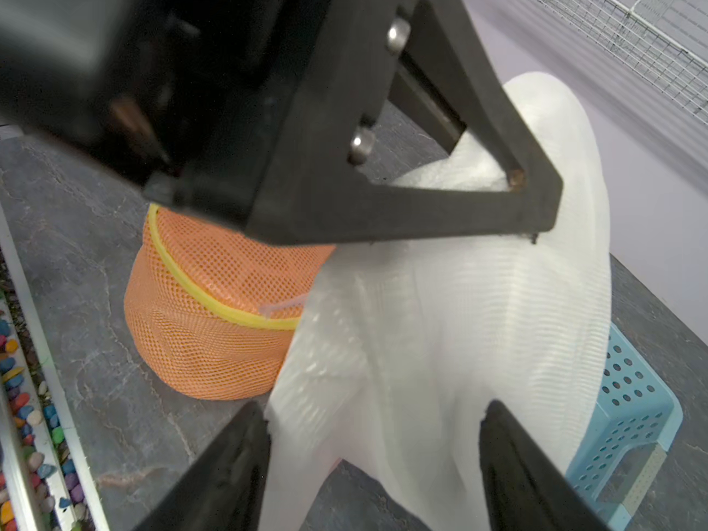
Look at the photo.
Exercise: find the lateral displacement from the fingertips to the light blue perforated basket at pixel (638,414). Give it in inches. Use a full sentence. The lateral shift required before the jaws line up with the light blue perforated basket at pixel (638,414) is 11.1 in to the right.
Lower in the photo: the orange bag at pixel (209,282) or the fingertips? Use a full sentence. In the photo, the fingertips appear lower than the orange bag at pixel (209,282).
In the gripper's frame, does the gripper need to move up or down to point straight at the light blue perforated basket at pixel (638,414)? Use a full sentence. In the gripper frame, the vertical direction toward the light blue perforated basket at pixel (638,414) is down.
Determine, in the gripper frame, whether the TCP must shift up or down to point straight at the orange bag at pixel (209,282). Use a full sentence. To aim directly at the orange bag at pixel (209,282), the end effector must shift, in its own frame, down.
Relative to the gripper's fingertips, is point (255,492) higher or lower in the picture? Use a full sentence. In the picture, point (255,492) appears lower than the gripper's fingertips.
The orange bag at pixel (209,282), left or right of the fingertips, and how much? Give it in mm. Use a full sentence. The side offset from the fingertips to the orange bag at pixel (209,282) works out to 112 mm to the left.
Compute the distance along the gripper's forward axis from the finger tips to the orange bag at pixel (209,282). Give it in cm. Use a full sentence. For the fingertips to be even with the orange bag at pixel (209,282), the arm must advance 14.2 cm.
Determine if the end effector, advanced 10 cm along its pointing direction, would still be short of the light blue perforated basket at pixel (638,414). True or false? True.
